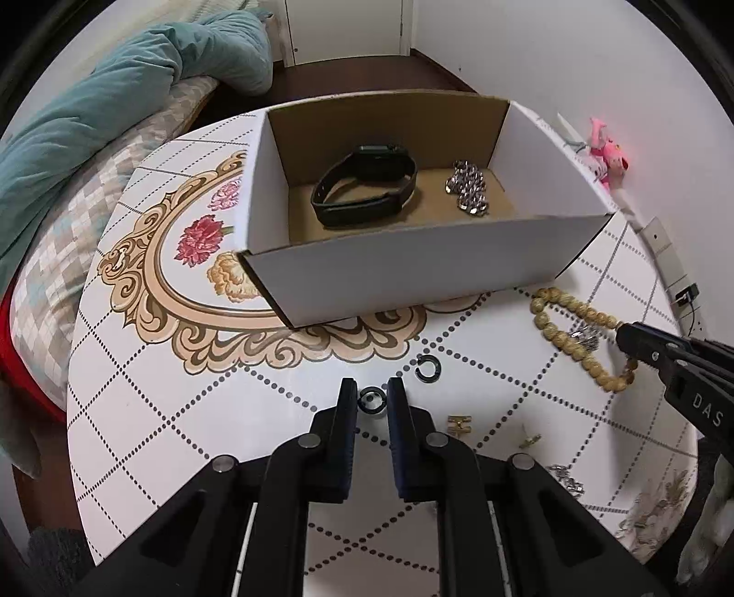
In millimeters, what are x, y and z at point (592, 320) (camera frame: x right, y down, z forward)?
(152, 5, 148)

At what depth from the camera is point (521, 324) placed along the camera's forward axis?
0.151 metres

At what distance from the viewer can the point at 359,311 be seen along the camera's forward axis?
0.148 meters

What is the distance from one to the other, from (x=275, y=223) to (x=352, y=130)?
87 millimetres

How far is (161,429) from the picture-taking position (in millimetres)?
125

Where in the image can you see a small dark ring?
(369, 398)

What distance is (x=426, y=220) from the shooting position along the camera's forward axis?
178mm

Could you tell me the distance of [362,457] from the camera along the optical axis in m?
0.124

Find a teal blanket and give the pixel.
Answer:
(137, 77)

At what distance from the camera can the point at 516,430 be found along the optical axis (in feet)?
0.416

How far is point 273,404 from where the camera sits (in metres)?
0.134

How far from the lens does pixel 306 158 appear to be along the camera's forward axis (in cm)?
17.2

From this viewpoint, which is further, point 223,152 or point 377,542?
point 223,152

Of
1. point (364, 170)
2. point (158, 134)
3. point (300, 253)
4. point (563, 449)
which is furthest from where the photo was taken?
point (158, 134)

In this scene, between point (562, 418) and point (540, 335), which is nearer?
point (562, 418)

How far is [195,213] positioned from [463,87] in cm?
156.5

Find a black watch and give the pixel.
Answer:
(367, 193)

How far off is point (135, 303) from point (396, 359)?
19.5 centimetres

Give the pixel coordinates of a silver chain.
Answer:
(467, 185)

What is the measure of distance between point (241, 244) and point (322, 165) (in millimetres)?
125

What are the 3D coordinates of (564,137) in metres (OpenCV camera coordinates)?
(0.569, -0.509, 0.556)
